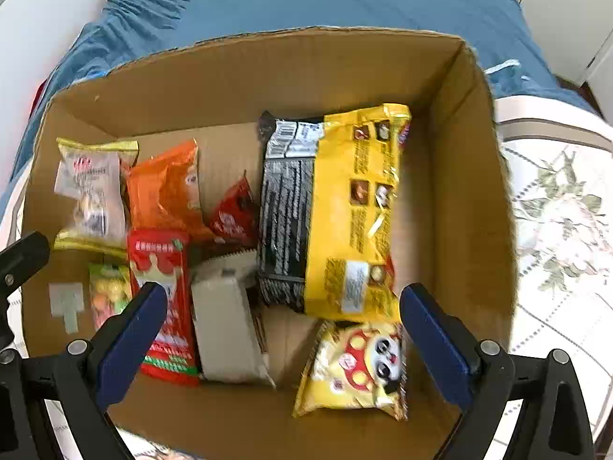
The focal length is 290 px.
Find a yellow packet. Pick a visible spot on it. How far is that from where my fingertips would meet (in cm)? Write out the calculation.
Where the fingertips would meet: pixel (289, 282), depth ~ 12.9 cm
Yellow packet: pixel (356, 173), depth ~ 20.4 cm
Ahead = object depth - fingertip depth = 20.4 - 12.9 = 7.5 cm
Right of the fingertips ~ 4.8 cm
Down from the fingertips ~ -5.7 cm
Total distance = sqrt(ahead**2 + right**2 + down**2) = sqrt(7.5**2 + 4.8**2 + (-5.7)**2) = 10.6 cm
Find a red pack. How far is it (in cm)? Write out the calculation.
Position in the image: (233, 221)
Edges: (215, 210), (256, 209)
Span in the image = sqrt((256 - 215)**2 + (210 - 209)**2) = 41 px
Actual span ~ 3.3 cm
Depth = focal length * actual span / span in the image = 290 * 3.3 / 41 = 23.3 cm
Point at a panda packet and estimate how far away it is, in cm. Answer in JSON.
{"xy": [356, 366], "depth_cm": 18.2}
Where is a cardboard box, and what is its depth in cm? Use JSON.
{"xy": [209, 92], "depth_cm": 21.5}
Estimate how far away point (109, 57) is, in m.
0.579
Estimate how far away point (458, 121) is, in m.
0.175
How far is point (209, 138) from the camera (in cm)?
27.0
